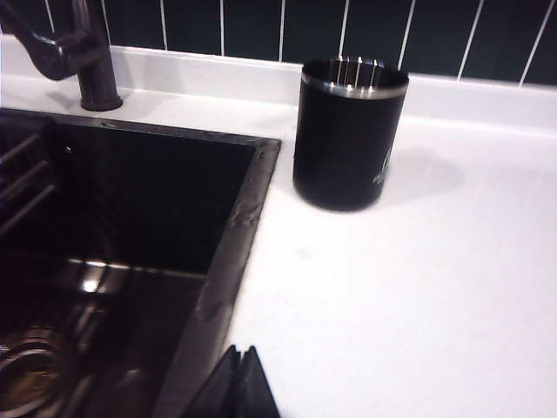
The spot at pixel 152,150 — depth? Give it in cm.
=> 45 cm.
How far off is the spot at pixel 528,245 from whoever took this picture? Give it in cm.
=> Depth: 32 cm.
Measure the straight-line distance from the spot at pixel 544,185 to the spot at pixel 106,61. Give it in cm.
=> About 51 cm apart.
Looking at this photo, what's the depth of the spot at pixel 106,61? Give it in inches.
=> 19 in, roughly.
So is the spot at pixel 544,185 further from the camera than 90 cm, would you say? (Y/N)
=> N
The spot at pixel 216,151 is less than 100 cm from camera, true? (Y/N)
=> Y
